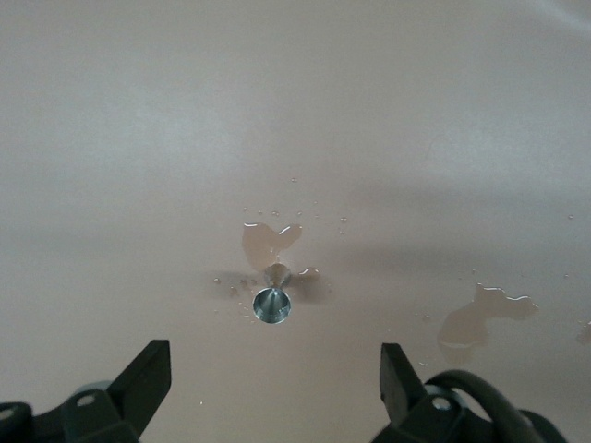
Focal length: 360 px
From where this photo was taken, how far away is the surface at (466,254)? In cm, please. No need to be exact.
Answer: about 55 cm
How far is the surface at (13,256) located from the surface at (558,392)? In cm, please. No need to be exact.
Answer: about 91 cm
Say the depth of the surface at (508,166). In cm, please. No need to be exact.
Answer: about 53 cm
